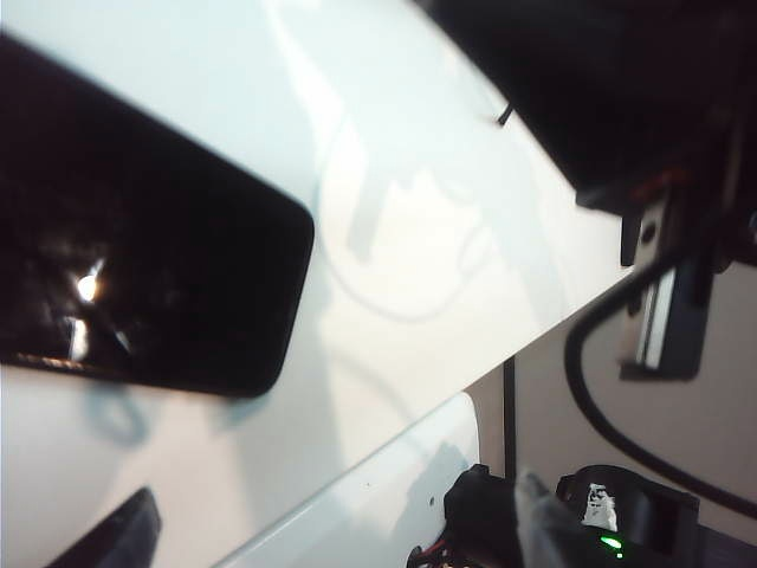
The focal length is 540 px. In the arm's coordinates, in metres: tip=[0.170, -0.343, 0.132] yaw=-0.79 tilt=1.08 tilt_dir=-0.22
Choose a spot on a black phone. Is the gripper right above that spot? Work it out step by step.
Black phone: pixel (154, 260)
Going straight down, the gripper lands at: (41, 409)
Gap right in the picture: about 0.025 m
Gap up in the picture: about 0.043 m
Picture right, in the arm's axes = (cos(yaw), sin(yaw)) = (cos(-0.79), sin(-0.79)) = (0.704, -0.710)
Picture up, in the arm's axes = (-sin(yaw), cos(yaw)) = (0.710, 0.704)
Move = gap right * picture right + gap up * picture up = 0.025 * (0.704, -0.710) + 0.043 * (0.710, 0.704) = (0.048, 0.013) m
Goal = tip + move = (0.170, -0.343) + (0.048, 0.013) = (0.218, -0.330) m
Length of the move = sqrt(0.048^2 + 0.013^2) = 0.050 m
Lined up (within 0.02 m)? 0.050 >= 0.02, so no
